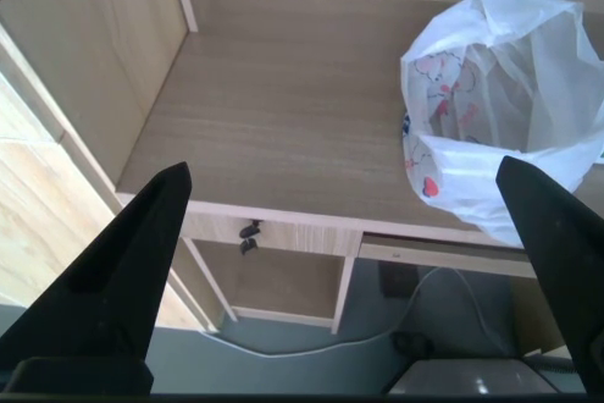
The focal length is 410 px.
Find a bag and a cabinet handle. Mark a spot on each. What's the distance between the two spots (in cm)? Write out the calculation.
Bag: pixel (513, 98), depth ≈ 58.4 cm
Cabinet handle: pixel (249, 230), depth ≈ 53.6 cm
Offset across the image ≈ 41.6 cm
Depth offset = 58.4 - 53.6 = 4.8 cm
Total distance = √(offset across the image² + depth offset²) = √(41.6² + 4.8²) = 41.9 cm
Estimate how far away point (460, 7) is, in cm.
54.9
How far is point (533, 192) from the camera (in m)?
0.11
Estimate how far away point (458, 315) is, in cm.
113.2
